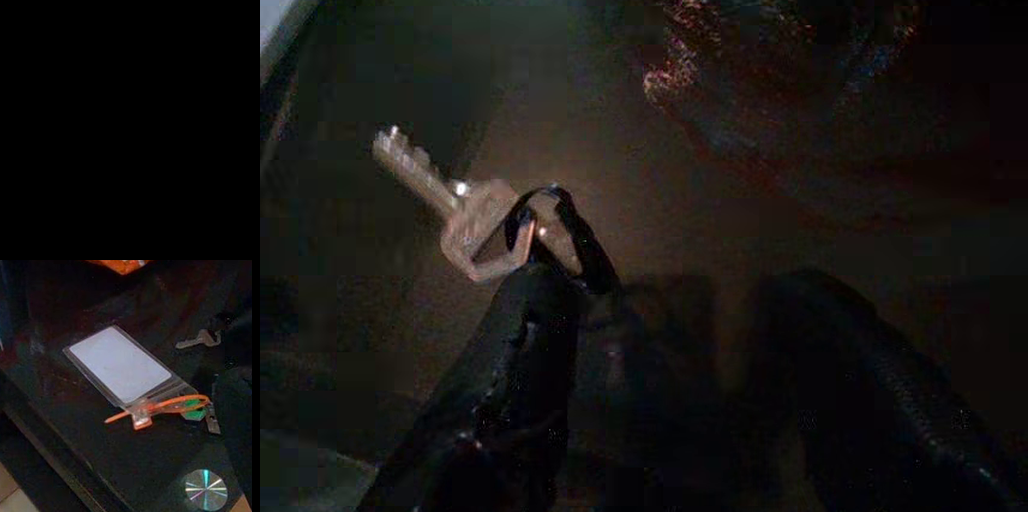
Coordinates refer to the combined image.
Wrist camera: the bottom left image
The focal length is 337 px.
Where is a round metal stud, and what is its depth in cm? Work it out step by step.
Pixel: (206, 490)
Opposite edges: (189, 499), (223, 482)
Span in pixels = √((223 - 189)² + (499 - 482)²) = 38 px
Real span ≈ 2.8 cm
Depth = focal length · real span / span in pixels = 337 · 2.8 / 38 = 24.8 cm
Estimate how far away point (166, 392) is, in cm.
27.0
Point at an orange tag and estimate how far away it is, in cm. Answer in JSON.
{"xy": [159, 407], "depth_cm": 25.6}
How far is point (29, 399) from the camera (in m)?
0.290
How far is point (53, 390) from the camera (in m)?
0.292
